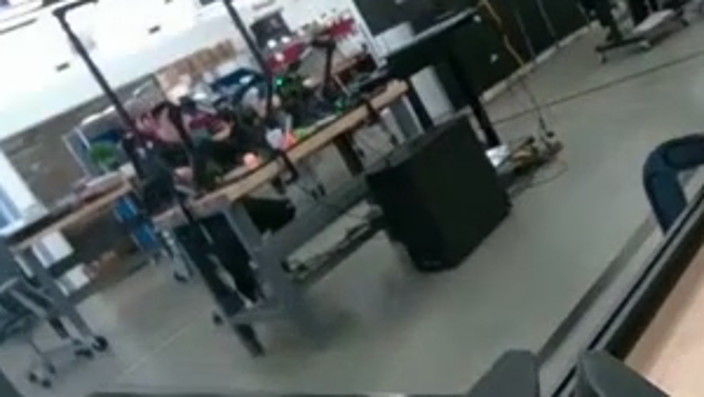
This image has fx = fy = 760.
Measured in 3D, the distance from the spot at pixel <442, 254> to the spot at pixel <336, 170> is 0.76 m.
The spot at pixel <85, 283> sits 5.66 m from the camera.
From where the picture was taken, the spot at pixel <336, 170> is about 4.05 m away.
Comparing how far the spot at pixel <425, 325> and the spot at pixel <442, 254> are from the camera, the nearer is the spot at pixel <425, 325>.
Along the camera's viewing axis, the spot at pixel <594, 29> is 5.85 m out.
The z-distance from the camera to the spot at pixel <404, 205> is 3.67 m.
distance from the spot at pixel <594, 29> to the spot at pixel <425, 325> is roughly 3.63 m
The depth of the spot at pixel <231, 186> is 3.42 m.
